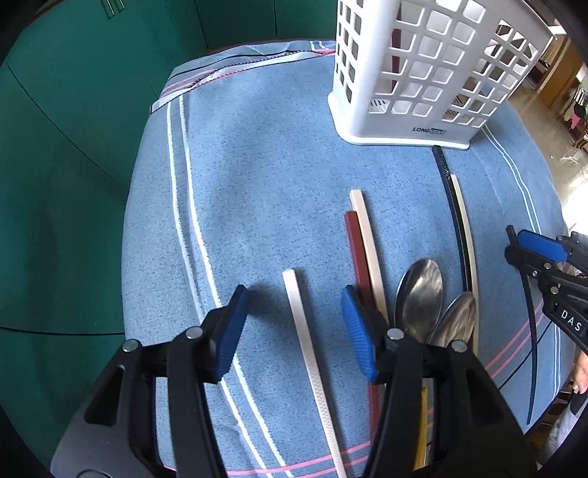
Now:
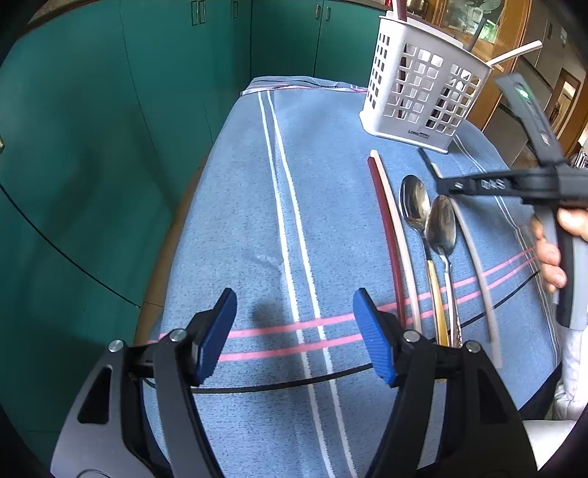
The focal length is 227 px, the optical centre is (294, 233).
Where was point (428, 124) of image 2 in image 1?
[447, 116]
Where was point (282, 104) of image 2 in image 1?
[199, 119]
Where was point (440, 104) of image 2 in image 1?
[470, 86]
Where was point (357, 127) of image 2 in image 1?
[325, 130]
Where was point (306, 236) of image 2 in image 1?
[256, 394]
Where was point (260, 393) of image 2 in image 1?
out of view
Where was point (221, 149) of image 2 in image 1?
[128, 248]
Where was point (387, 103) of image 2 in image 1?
[374, 93]
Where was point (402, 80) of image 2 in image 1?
[404, 49]
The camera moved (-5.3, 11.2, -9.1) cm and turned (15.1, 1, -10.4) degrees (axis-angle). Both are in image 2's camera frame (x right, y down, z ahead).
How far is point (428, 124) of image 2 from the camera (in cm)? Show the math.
In image 1: (447, 116)
Lens distortion: too large to triangulate
Depth by eye ≈ 23.4 cm
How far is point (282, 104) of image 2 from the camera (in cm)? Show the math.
In image 1: (199, 119)
Lens distortion: too large to triangulate
Depth by eye ≈ 27.6 cm
